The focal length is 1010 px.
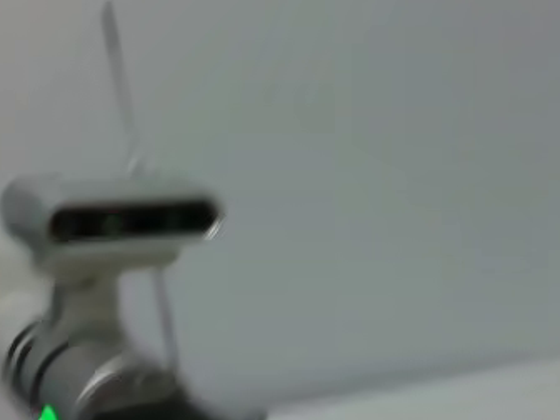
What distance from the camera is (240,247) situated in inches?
33.71

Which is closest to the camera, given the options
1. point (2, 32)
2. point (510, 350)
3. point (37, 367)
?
point (37, 367)

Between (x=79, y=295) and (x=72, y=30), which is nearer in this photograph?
(x=79, y=295)

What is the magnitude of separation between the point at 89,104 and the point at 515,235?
1.249 feet

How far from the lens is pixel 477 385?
0.849 meters

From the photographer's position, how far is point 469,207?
0.872 metres

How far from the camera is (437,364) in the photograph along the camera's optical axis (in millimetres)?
895

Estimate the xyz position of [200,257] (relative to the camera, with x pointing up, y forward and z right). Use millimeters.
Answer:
(-40, 855, -66)

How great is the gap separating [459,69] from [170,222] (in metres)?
0.433

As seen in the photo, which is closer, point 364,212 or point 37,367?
point 37,367

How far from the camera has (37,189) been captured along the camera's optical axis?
1.588 feet

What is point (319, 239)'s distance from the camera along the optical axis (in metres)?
0.862

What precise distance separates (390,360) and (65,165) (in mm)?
325

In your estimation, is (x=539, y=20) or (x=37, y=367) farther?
(x=539, y=20)

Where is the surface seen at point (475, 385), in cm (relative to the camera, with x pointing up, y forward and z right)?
(-15.0, 85.0, 16.6)

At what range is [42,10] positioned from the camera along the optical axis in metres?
0.798

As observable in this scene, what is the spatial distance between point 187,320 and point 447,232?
0.237 m

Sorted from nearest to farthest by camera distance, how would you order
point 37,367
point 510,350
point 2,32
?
point 37,367
point 2,32
point 510,350

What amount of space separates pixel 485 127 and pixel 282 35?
192 millimetres

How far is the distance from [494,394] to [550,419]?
0.071m

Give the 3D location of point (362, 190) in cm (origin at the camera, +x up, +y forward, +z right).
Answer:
(1.6, 85.8, 7.0)

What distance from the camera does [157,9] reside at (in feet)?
2.664

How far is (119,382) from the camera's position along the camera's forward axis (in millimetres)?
455
